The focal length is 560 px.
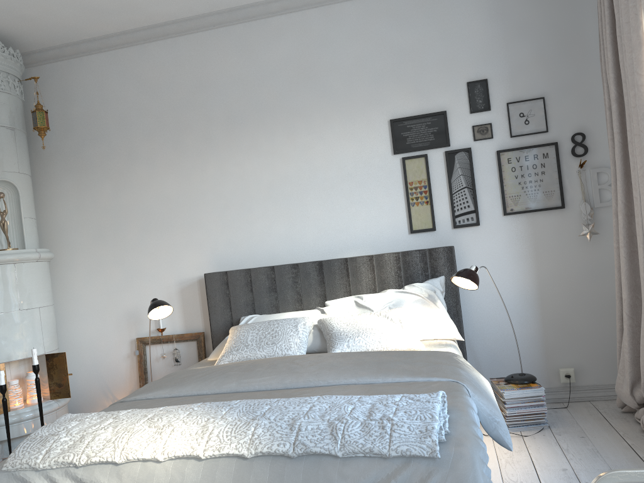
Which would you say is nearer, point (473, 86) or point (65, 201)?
point (473, 86)

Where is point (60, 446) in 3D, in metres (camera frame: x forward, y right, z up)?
(1.83, -0.86, -0.64)

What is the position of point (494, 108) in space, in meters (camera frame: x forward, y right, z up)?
(3.55, 1.10, 0.91)

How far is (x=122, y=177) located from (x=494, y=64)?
2.70 m

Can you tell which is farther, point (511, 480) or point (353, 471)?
point (511, 480)

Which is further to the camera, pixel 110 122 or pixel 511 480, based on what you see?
pixel 110 122

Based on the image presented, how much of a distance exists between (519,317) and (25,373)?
3357mm

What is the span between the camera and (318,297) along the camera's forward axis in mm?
3652

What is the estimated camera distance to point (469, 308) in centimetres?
362

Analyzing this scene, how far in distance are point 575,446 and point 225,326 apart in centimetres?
222

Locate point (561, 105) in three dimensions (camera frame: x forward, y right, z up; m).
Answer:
(3.47, 1.49, 0.91)

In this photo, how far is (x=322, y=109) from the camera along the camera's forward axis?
3.78m

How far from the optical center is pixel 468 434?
1661 millimetres

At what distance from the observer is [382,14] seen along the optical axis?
12.1 ft

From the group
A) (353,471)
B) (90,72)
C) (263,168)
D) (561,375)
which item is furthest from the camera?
(90,72)

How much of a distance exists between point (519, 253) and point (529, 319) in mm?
428

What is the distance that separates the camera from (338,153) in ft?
12.4

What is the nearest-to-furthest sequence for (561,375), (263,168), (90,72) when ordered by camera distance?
(561,375) → (263,168) → (90,72)

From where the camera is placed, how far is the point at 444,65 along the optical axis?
3.61 m

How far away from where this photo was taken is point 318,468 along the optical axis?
5.21 ft

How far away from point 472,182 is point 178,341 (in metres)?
2.32

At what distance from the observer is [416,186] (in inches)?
144

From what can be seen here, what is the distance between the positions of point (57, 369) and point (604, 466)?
332cm
